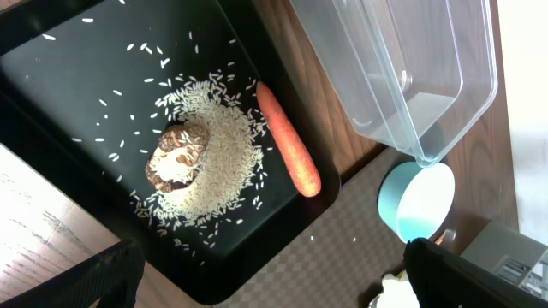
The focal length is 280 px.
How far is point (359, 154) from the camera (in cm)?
36.1
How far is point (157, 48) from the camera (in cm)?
22.1
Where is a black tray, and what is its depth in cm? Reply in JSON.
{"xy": [62, 73], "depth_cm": 19.7}
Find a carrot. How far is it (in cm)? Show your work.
Location: (297, 159)
Edge pixels: (261, 82), (314, 195)
Span in the image = sqrt((314 - 261)^2 + (195 - 82)^2) = 125 px
Physical span ≈ 13.2 cm
Distance from the camera = focal length * physical span / span in the image = 280 * 13.2 / 125 = 29.6 cm
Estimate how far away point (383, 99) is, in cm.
24.8
